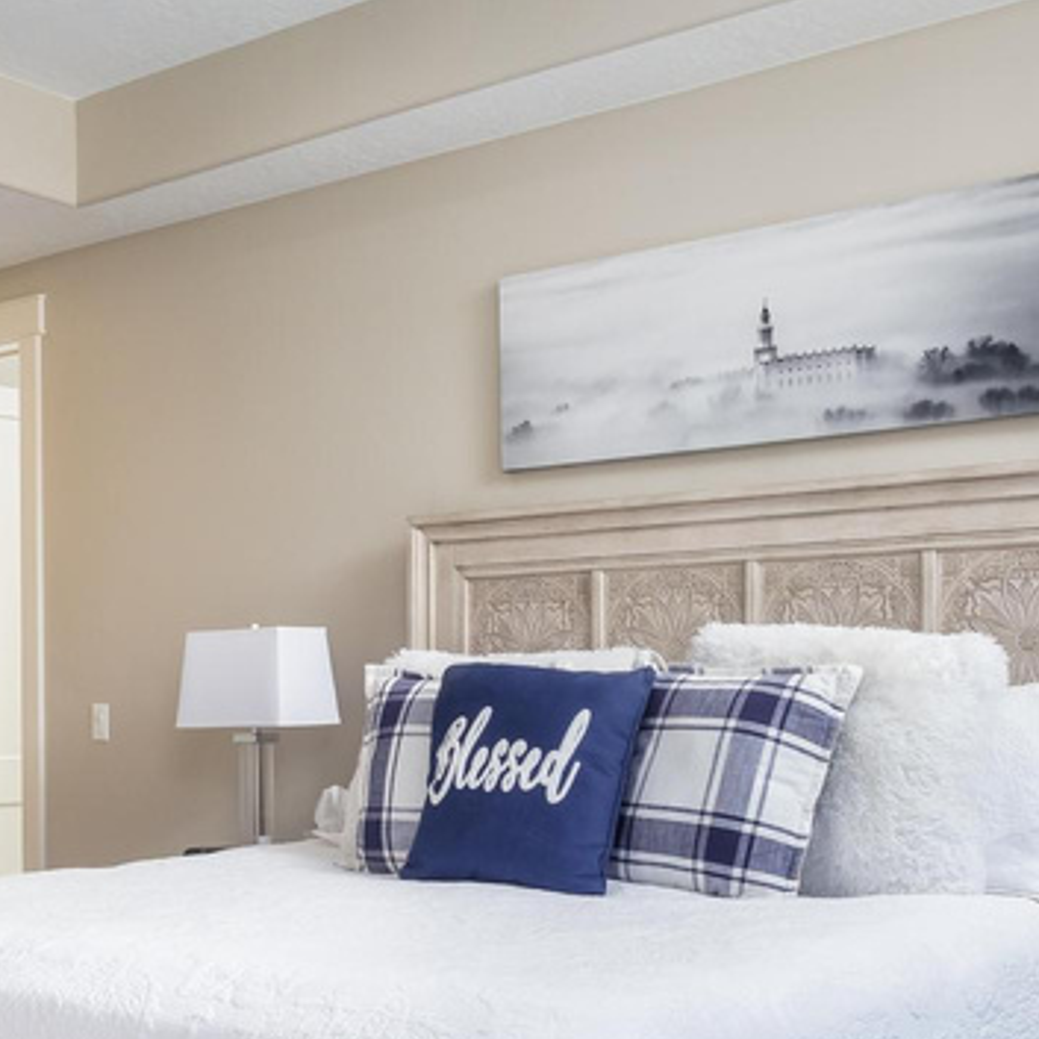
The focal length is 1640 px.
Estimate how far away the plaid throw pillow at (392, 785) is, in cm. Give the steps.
Opposite edges: (409, 669), (375, 875)
Actual span ≈ 39.9 cm
Apparent span = √((409 - 375)² + (875 - 669)²) = 209 px
Depth = focal length × actual span / apparent span = 1640 × 39.9 / 209 = 313.1 cm
